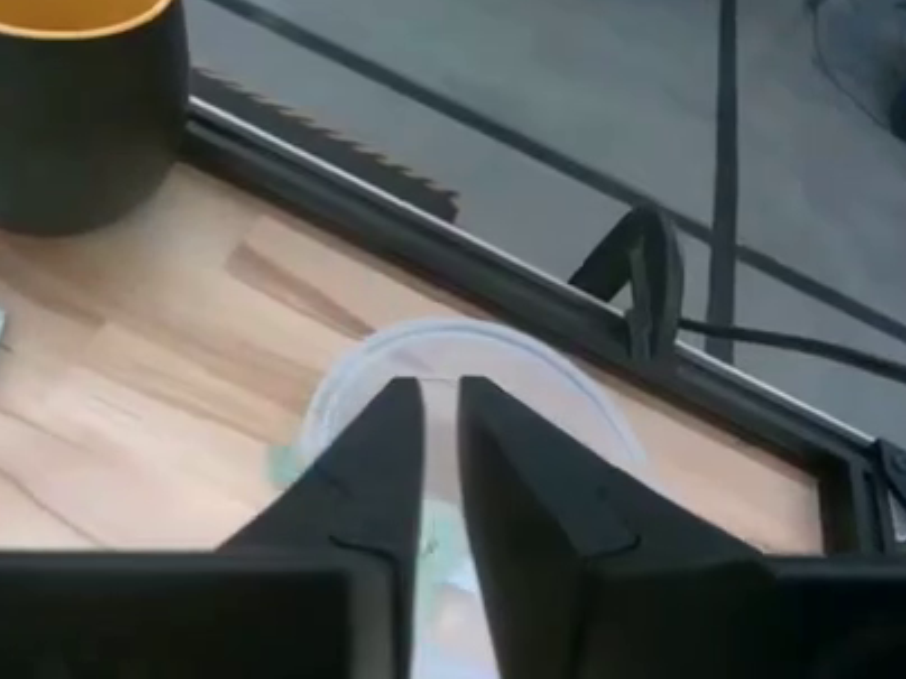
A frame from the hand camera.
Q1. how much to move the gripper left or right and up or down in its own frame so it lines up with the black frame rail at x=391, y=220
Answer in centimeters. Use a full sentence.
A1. Aligning the claw with the black frame rail at x=391, y=220 in gripper coordinates takes 0.2 centimetres to the left and 4.0 centimetres down.

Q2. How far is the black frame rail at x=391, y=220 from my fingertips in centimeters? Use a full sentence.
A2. The separation between the fingertips and the black frame rail at x=391, y=220 measures 24.0 centimetres.

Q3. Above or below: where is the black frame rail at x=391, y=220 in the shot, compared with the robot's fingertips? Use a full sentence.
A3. The black frame rail at x=391, y=220 appears above the robot's fingertips in the shot.

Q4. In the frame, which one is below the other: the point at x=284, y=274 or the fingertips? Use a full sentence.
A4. The fingertips appear below the point at x=284, y=274 in the frame.

